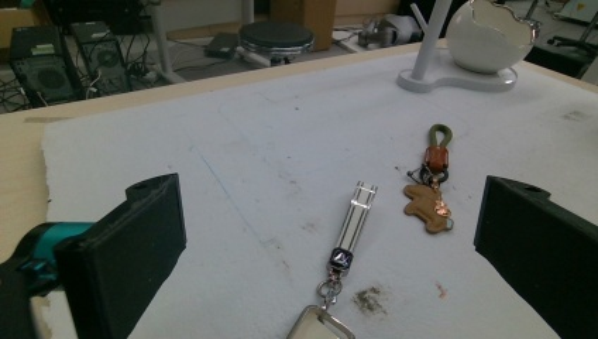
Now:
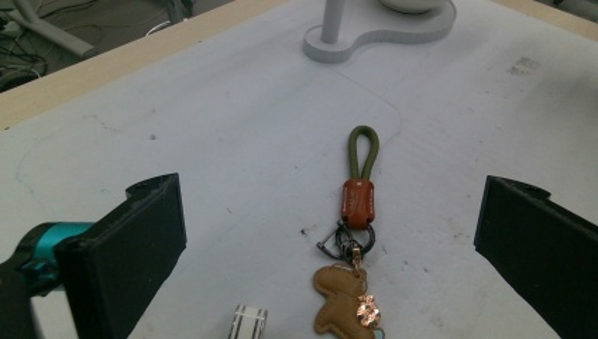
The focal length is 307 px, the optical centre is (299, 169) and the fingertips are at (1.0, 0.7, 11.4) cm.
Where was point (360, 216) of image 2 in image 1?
[438, 163]
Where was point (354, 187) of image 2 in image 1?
[434, 149]
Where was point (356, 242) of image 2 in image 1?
[434, 176]
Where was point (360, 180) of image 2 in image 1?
[438, 146]
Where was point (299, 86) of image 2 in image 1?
[393, 100]
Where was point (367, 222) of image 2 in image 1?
[443, 167]
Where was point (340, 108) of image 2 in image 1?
[423, 115]
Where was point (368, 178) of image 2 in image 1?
[444, 147]
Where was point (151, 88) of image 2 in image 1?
[294, 86]
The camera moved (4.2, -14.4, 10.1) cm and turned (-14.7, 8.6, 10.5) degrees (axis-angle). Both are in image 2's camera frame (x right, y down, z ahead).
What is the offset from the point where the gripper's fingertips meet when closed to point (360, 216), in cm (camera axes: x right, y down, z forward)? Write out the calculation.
Same point in image 1: (438, 163)
Lens distortion: small
Without the rotation = (438, 163) rotated by (14.7, -8.6, -10.5) degrees = (380, 63)
Parallax in y = 63 - 216 = -153 px
Pixels from centre = 63 - 169 = -106 px
Depth = (focal length * move down - pixels from centre * move ahead) / parallax = (307 * (-14.4) - (-106) * 10.1) / (-153) = (-4420.8 - (-1070.6)) / (-153) = -3350.2 / (-153) = 21.9 cm
Right of the camera = (x - centre x) * depth / focal length = (360 - 299) * 21.9 / 307 = 4.4 cm
Down from the camera = (y - centre y) * depth / focal length = (216 - 169) * 21.9 / 307 = 3.4 cm
From the fingertips = (right, down, depth) - fingertips = (4.4, 3.4, 21.9) - (1.0, 0.7, 11.4) = (3.4, 2.7, 10.5) cm
Is that point where the fingertips would close? no
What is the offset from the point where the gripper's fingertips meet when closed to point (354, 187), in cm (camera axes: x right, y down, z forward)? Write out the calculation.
Same point in image 1: (434, 149)
Lens distortion: small
Without the rotation = (434, 149) rotated by (14.7, -8.6, -10.5) degrees = (375, 49)
Parallax in y = 49 - 187 = -138 px
Pixels from centre = 49 - 169 = -120 px
Depth = (focal length * move down - pixels from centre * move ahead) / parallax = (307 * (-14.4) - (-120) * 10.1) / (-138) = (-4420.8 - (-1212)) / (-138) = -3208.8 / (-138) = 23.3 cm
Right of the camera = (x - centre x) * depth / focal length = (354 - 299) * 23.3 / 307 = 4.2 cm
Down from the camera = (y - centre y) * depth / focal length = (187 - 169) * 23.3 / 307 = 1.4 cm
From the fingertips = (right, down, depth) - fingertips = (4.2, 1.4, 23.3) - (1.0, 0.7, 11.4) = (3.2, 0.7, 11.9) cm
Is that point where the fingertips would close? no
